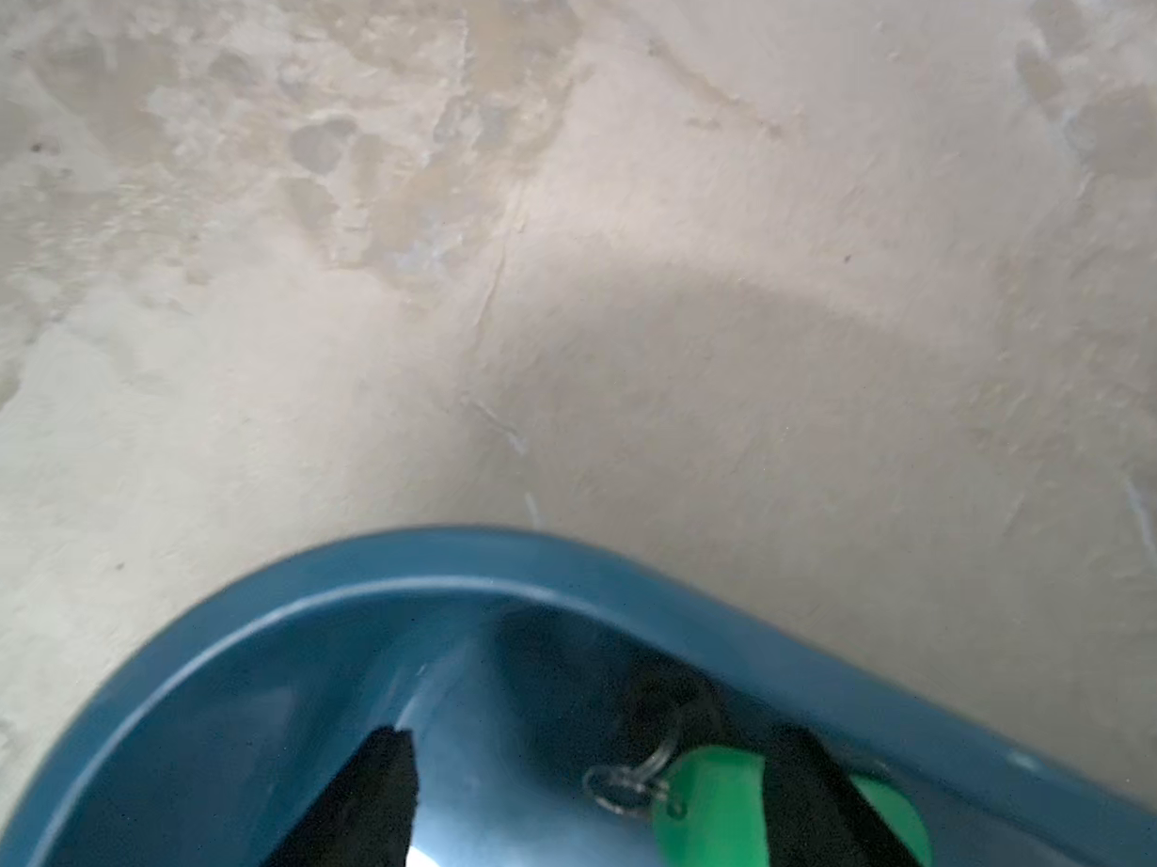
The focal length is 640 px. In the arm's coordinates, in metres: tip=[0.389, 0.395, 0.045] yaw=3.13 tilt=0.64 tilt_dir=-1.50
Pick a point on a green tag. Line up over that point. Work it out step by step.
Green tag: pixel (708, 817)
Going straight down, the gripper lands at: (599, 724)
Gap right in the picture ≈ 0.019 m
Gap up in the picture ≈ -0.011 m
Picture right, in the arm's axes = (cos(yaw), sin(yaw)) = (cos(3.13), sin(3.13)) = (-1.000, 0.012)
Picture up, in the arm's axes = (-sin(yaw), cos(yaw)) = (-0.012, -1.000)
Move = gap right · picture right + gap up · picture up = 0.019 · (-1.000, 0.012) + (-0.011) · (-0.012, -1.000) = (-0.019, 0.011) m
Goal = tip + move = (0.389, 0.395) + (-0.019, 0.011) = (0.370, 0.406) m
Length of the move = √((-0.019)² + 0.011²) = 0.022 m
Lined up before moving (within 0.02 m)? 0.022 ≥ 0.02, so no
